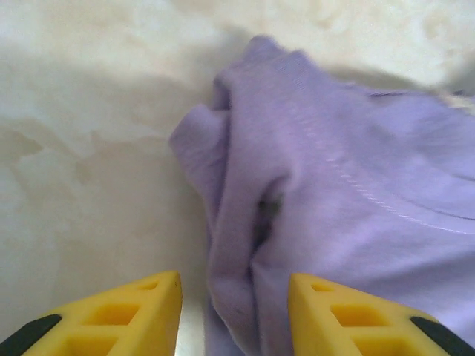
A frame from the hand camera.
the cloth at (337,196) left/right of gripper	right
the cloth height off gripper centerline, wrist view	up by 0.7 inches
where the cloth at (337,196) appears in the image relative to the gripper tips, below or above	above
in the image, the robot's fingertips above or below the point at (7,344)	above
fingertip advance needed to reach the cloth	1.1 inches
